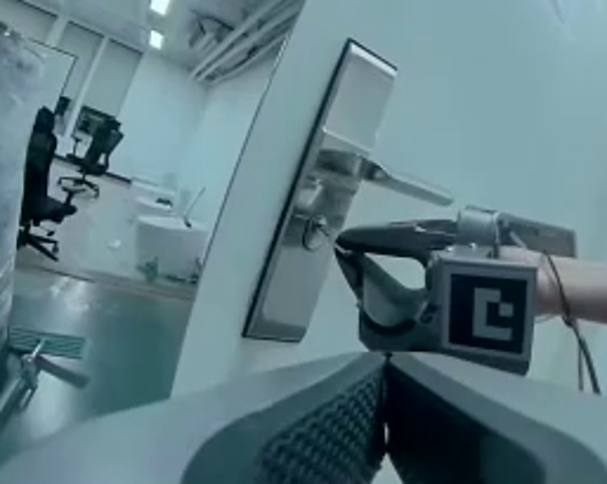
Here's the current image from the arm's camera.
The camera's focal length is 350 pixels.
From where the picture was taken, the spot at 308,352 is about 43.5 centimetres away.
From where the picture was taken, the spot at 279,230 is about 36.9 centimetres away.
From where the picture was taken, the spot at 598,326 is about 71.2 centimetres away.
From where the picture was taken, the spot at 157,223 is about 360.1 centimetres away.
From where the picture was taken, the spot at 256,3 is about 318.7 centimetres away.
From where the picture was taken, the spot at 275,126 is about 33.6 centimetres away.
